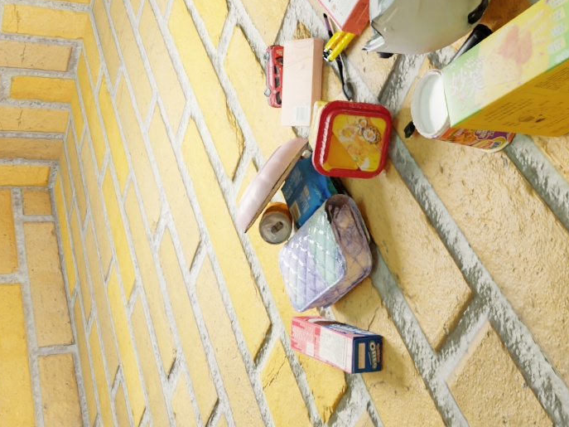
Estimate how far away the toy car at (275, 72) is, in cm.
144.2
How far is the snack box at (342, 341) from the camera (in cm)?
121.4
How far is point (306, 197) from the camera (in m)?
1.266
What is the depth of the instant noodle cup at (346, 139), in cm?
117.5
